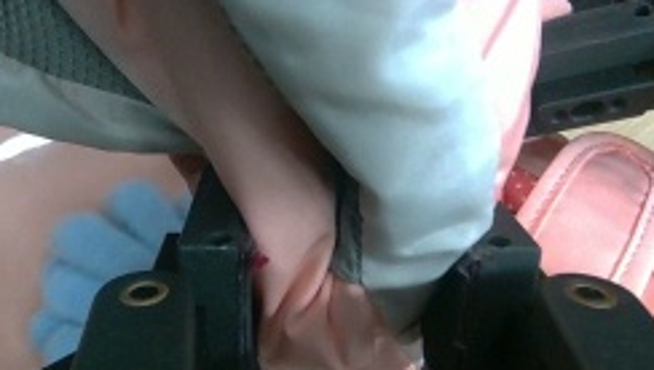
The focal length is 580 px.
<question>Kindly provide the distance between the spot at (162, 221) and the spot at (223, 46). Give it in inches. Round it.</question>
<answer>6 inches</answer>
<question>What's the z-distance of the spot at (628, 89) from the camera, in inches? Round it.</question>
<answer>4 inches</answer>
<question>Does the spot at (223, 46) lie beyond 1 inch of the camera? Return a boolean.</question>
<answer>true</answer>
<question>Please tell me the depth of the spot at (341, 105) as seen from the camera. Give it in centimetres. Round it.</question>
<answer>7 centimetres</answer>
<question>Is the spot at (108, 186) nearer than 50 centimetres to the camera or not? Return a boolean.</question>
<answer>true</answer>
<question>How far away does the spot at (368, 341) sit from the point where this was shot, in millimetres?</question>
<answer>88 millimetres</answer>
